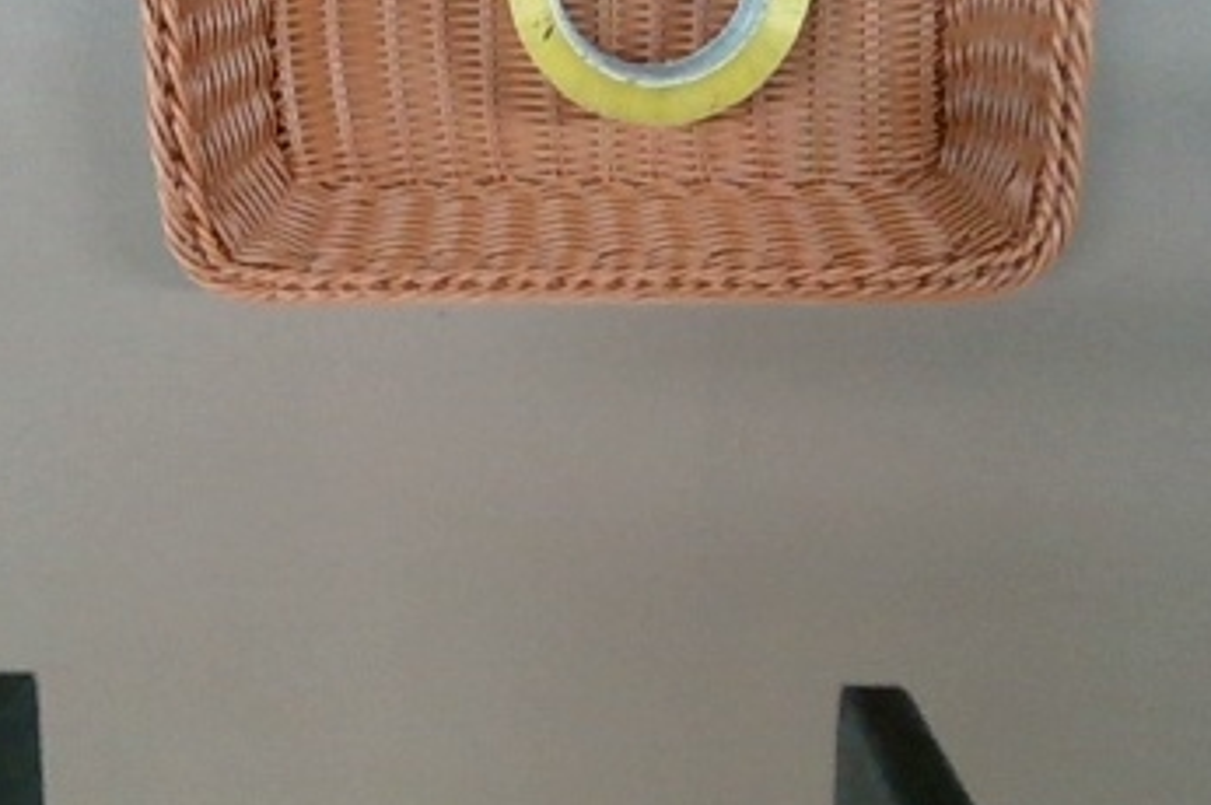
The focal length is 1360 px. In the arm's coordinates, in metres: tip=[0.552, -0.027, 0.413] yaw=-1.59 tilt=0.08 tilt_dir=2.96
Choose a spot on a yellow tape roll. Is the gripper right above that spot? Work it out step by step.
Yellow tape roll: at (649, 92)
Where the gripper would land: (511, 244)
Offset right in the image ≈ 0.053 m
Offset up in the image ≈ 0.060 m
Image right, in the arm's axes = (cos(yaw), sin(yaw)) = (cos(-1.59), sin(-1.59)) = (-0.019, -1.000)
Image up, in the arm's axes = (-sin(yaw), cos(yaw)) = (1.000, -0.019)
Move = offset right × image right + offset up × image up = 0.053 × (-0.019, -1.000) + 0.060 × (1.000, -0.019) = (0.059, -0.054) m
Target = tip + move = (0.552, -0.027) + (0.059, -0.054) = (0.611, -0.081) m
Length of the move = √(0.059² + (-0.054)²) = 0.080 m
Lined up (within 0.02 m)? 0.080 ≥ 0.02, so no
